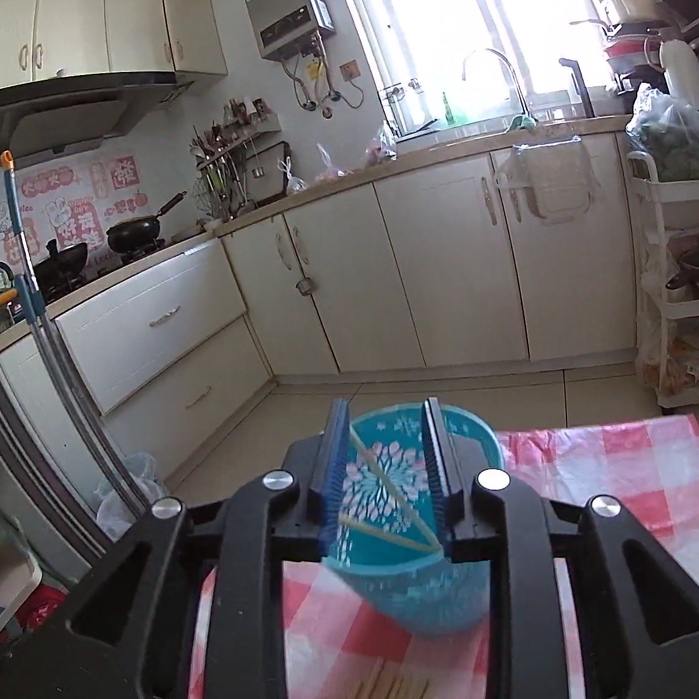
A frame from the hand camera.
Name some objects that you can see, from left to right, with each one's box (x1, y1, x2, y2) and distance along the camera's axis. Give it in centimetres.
- clear plastic bag: [92, 452, 169, 541], 62.3 cm
- black frying pan: [107, 191, 187, 254], 124.1 cm
- clear plastic bag: [277, 157, 308, 196], 134.2 cm
- blue plastic basket: [323, 404, 503, 636], 16.0 cm
- clear plastic bag: [364, 121, 397, 168], 133.5 cm

